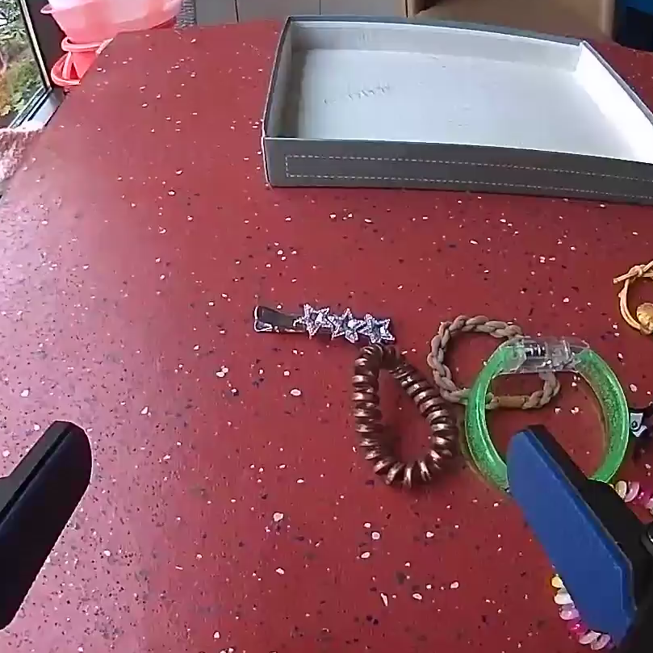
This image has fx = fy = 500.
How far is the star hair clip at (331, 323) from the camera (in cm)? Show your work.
Actual size ~ 6.3 cm
Edge pixels: (253, 314), (391, 331)
Size in pixels = sqrt((391 - 253)**2 + (331 - 314)**2) = 139 px
Depth = focal length * actual size / size in pixels = 500 * 6.3 / 139 = 22.7 cm
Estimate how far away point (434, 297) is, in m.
0.238
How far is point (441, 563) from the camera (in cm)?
15.8
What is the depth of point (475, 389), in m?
0.185
